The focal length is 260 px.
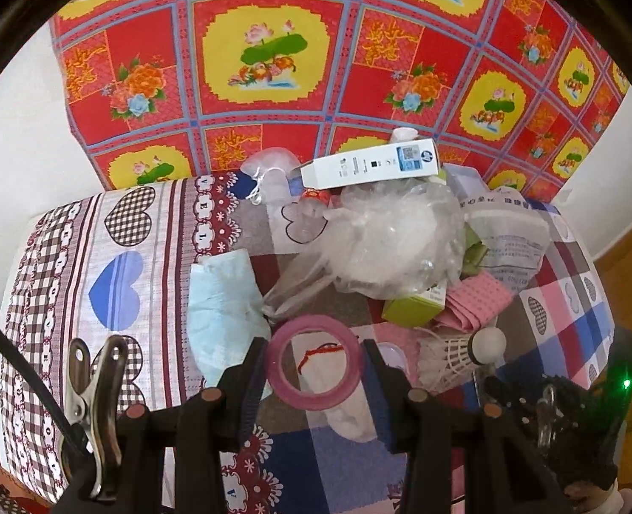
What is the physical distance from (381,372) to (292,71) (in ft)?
0.84

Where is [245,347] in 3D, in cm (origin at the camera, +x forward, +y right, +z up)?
(17.3, -5.0, -6.4)

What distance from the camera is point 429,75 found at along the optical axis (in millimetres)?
217

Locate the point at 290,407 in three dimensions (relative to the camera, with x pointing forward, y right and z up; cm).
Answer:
(17.5, -2.0, -11.4)

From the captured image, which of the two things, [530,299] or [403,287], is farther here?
[530,299]

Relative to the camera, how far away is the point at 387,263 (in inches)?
7.37

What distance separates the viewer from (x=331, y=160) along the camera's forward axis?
0.769 feet

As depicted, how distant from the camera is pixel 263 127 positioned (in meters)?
0.26

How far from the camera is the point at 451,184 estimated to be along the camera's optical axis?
12.89 inches

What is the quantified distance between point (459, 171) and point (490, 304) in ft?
0.77

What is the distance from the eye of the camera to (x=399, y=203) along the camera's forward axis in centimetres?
20.8

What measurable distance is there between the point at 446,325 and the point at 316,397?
141 mm

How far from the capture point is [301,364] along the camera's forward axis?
7.12 inches

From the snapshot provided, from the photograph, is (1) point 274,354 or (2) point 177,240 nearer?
(1) point 274,354

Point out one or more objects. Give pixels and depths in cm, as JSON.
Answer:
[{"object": "long white box", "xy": [369, 166], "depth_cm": 22.0}, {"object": "light blue mask", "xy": [220, 294], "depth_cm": 19.5}, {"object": "crumpled white tissue", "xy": [344, 413], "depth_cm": 15.5}, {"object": "red flowered cloth", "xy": [259, 64], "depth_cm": 19.1}, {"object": "checked heart-pattern cloth", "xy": [123, 251], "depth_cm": 22.2}, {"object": "green box", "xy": [412, 307], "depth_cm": 19.4}]

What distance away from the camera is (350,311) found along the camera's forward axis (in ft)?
0.74

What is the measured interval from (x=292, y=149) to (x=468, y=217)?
0.22 m

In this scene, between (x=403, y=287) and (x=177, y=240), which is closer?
(x=403, y=287)
